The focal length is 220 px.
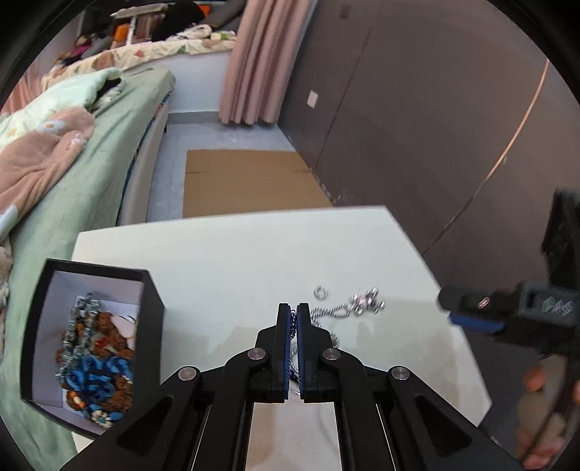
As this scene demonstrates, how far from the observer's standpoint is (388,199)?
28.28 inches

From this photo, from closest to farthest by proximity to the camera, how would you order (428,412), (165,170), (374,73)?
1. (428,412)
2. (374,73)
3. (165,170)

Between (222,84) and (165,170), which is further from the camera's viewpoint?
(222,84)

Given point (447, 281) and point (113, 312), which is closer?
point (113, 312)

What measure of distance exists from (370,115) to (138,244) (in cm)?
86.4

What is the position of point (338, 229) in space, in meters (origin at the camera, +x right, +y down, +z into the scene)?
(0.058, -0.027, 0.270)

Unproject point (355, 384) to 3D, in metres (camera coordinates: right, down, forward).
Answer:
(0.020, 0.042, 0.061)

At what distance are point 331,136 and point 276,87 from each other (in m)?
0.621

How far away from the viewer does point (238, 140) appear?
121.6 centimetres

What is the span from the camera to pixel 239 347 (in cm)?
16.0

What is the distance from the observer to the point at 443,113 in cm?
44.2

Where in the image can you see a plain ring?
(320, 292)

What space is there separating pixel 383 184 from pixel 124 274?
2.605 ft

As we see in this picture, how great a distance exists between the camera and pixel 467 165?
16.76 inches

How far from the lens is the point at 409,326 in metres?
0.210

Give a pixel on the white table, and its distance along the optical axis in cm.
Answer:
[225,260], 20.5 cm

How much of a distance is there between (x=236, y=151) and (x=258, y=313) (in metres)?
1.159

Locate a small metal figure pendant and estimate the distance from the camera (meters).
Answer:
[367,301], 0.216 meters

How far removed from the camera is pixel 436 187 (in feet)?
1.752

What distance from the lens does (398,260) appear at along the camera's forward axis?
0.873 ft
